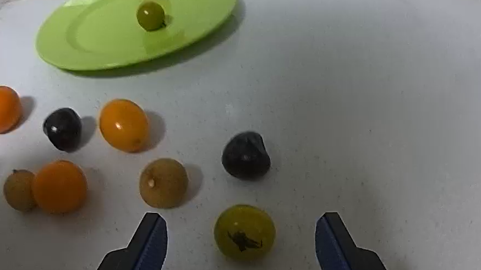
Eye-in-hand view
Looking at the front of a transparency of this image, is the green fruit at (152, 17) on the left or right of the yellow-green fruit at (243, 227)?

Left.

If a depth image from this camera shows near things brighter, would the green fruit at (152, 17) appear darker than the yellow-green fruit at (243, 227)?

Yes.

For someone facing the lens head-on, which arm, right or left, would have to reach across their body to touch the green plate at (93, 32)?

Left.

If I want a cropped picture showing the brown fruit at (164, 178) without the yellow-green fruit at (243, 227), should I cut from the left or right side?

Right.

If the green fruit at (152, 17) and the yellow-green fruit at (243, 227) swapped places, would the green fruit at (152, 17) end up closer to the camera than it is now?

Yes.

After mirroring the image left-to-right, is the green fruit at (152, 17) on the right or left side?

Right.

